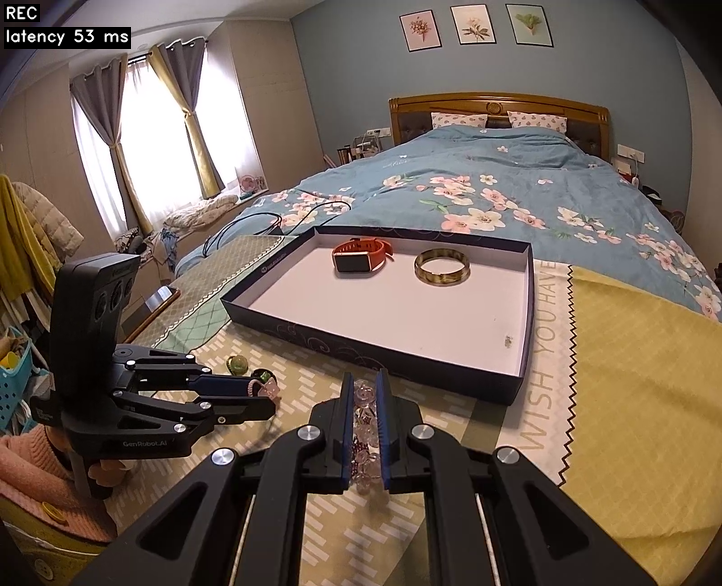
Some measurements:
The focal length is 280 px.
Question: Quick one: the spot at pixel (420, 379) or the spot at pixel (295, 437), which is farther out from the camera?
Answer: The spot at pixel (420, 379).

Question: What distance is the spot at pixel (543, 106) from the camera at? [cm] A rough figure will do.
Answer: Approximately 124 cm.

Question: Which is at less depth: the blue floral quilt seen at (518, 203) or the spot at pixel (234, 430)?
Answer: The spot at pixel (234, 430).

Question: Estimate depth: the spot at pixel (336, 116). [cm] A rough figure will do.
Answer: Approximately 232 cm.

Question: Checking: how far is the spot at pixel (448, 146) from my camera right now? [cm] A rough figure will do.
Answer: Approximately 143 cm.

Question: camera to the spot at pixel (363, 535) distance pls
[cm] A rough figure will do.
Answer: Approximately 12 cm.

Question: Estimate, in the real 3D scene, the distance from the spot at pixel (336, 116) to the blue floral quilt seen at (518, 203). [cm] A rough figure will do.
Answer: Approximately 248 cm.

